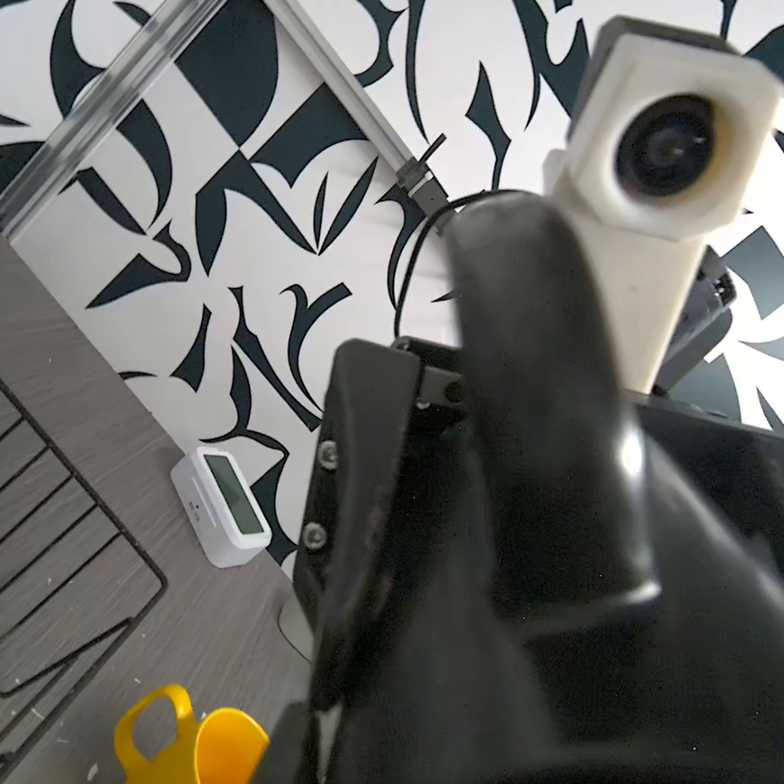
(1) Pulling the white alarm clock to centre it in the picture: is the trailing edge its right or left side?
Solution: Left
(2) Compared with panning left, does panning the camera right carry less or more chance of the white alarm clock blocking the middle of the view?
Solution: Less
